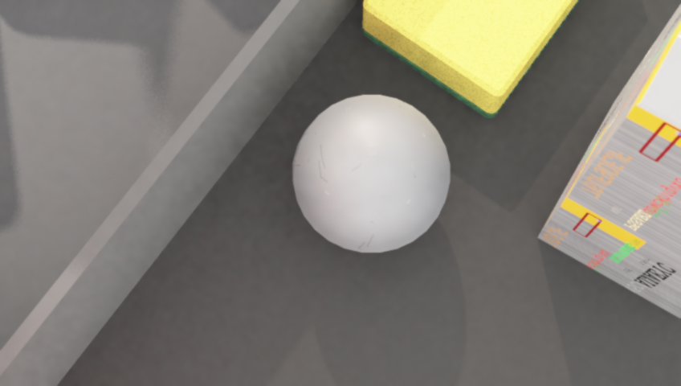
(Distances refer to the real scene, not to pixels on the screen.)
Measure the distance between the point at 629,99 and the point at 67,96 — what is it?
0.262 meters

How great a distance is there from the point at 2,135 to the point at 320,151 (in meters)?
0.159

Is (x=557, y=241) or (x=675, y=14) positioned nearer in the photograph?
(x=675, y=14)

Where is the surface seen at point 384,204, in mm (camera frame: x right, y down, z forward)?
(17, 5, 456)

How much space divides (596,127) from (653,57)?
5.21 inches

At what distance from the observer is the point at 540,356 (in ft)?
1.641

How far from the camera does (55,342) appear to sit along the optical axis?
1.509ft

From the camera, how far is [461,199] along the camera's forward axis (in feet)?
1.699

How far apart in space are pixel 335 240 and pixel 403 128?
5.6 cm

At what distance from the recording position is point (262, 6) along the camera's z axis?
0.539 metres

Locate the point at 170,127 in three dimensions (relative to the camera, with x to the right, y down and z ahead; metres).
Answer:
(-0.078, -0.030, 0.525)

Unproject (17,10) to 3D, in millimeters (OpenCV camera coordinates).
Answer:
(-152, -86, 540)

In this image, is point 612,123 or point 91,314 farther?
point 91,314

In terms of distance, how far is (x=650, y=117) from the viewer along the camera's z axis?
33.8 centimetres

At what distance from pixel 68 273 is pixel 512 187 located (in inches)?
7.96

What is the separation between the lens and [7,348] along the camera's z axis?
16.85 inches

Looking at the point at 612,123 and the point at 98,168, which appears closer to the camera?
the point at 612,123

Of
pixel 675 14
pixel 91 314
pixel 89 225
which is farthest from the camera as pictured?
pixel 89 225

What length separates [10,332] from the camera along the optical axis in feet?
1.646

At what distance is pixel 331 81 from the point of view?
53.3 cm

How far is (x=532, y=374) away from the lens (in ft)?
1.634

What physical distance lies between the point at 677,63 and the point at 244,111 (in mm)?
208

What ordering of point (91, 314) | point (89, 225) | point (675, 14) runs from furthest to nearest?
point (89, 225)
point (91, 314)
point (675, 14)
